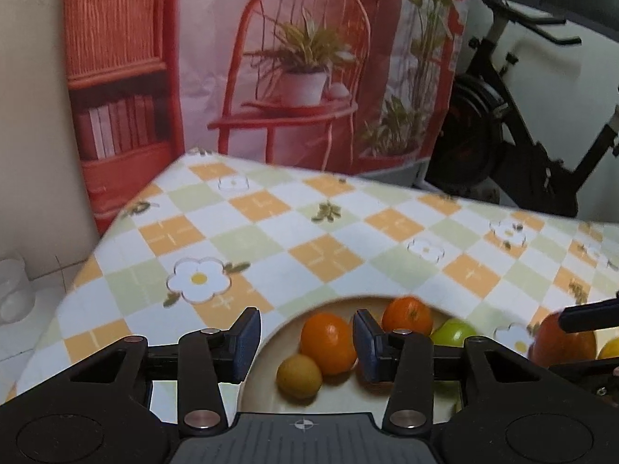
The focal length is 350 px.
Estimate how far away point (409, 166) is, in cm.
129.4
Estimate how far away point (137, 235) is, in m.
0.334
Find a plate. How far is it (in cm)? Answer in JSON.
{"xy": [265, 367], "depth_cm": 21.5}
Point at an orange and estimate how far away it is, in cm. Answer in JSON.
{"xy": [328, 341], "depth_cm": 21.8}
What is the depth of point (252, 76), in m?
0.704
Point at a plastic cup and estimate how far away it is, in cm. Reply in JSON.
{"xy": [6, 290], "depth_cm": 71.4}
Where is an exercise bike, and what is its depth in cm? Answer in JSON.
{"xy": [522, 138], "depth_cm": 110.9}
